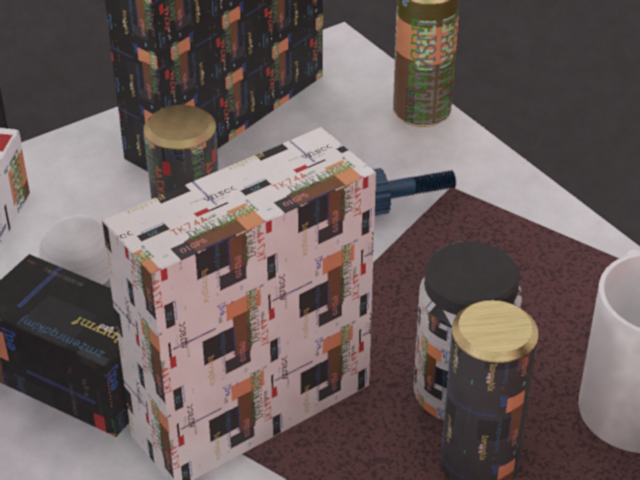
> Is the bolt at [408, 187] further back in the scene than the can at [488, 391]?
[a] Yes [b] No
a
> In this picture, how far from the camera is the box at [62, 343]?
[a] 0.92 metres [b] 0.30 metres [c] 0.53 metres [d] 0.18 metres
a
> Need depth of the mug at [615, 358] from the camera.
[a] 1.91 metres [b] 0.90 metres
b
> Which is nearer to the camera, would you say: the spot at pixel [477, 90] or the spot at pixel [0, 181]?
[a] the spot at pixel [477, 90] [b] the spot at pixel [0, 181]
b
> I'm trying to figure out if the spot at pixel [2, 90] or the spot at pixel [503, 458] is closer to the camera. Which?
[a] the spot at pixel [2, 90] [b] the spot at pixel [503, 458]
b
